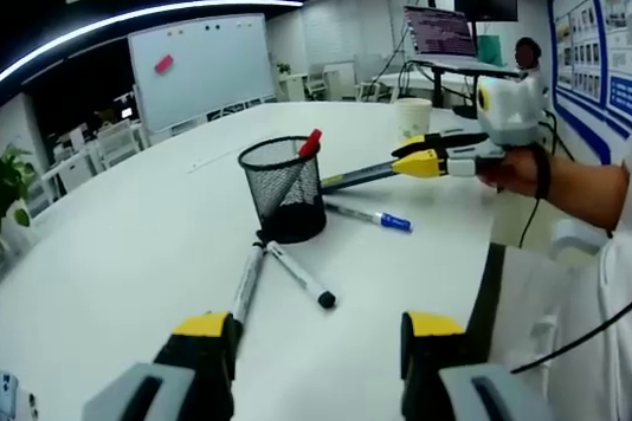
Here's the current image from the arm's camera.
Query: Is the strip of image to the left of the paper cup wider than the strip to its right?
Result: Yes.
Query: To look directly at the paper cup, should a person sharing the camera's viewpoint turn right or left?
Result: Right.
